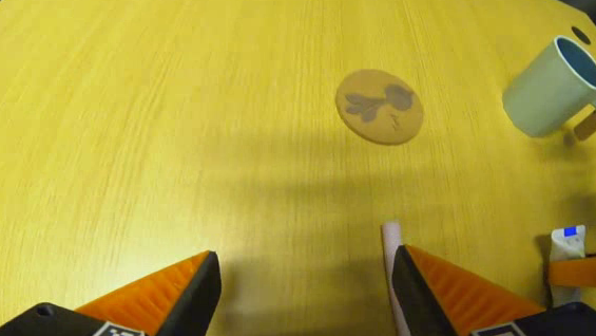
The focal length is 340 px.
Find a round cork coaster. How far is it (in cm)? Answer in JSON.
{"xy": [378, 101], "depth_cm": 28.2}
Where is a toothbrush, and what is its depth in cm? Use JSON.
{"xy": [391, 239], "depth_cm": 20.7}
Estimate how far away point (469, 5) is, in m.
0.437
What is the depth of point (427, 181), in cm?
24.8
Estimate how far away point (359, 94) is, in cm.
28.3
